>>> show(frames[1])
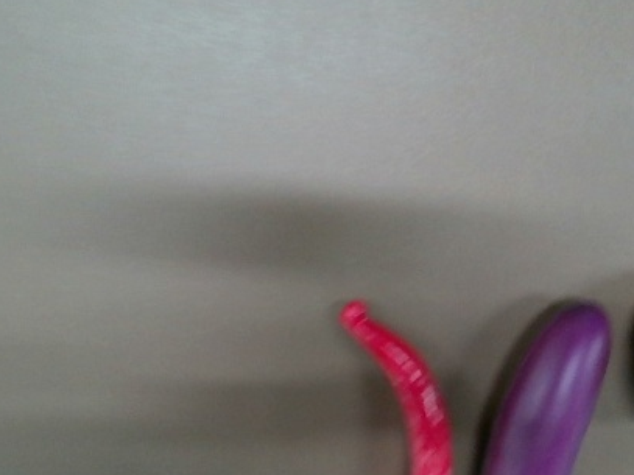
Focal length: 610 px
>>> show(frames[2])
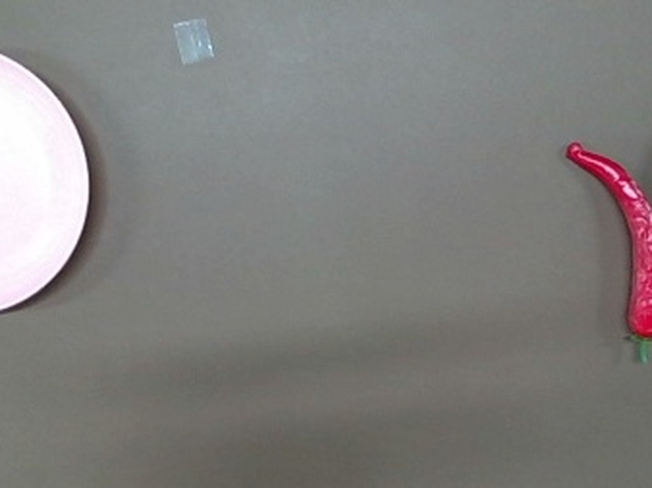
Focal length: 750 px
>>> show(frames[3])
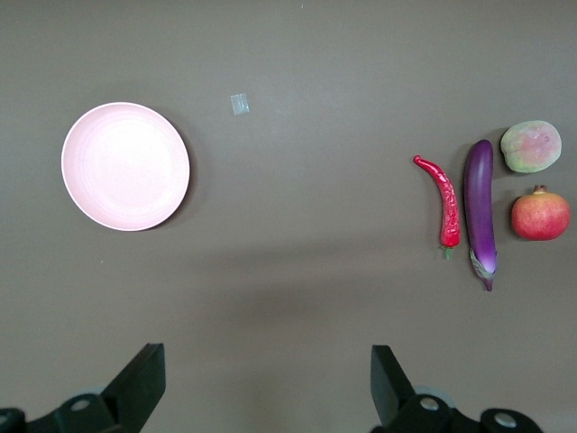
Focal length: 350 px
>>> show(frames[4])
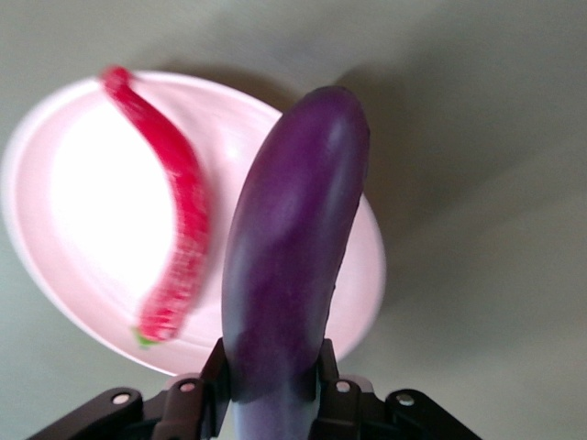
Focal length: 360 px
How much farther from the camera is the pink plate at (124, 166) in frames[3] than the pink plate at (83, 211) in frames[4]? 359 mm
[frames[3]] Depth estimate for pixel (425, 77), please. 548 mm
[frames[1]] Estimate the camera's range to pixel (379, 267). 270 mm
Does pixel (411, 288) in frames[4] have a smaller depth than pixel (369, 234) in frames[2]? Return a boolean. true
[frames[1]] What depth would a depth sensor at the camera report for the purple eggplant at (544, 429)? 253 mm
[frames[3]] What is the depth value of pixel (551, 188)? 575 mm
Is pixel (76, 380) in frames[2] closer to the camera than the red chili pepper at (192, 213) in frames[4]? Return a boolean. false
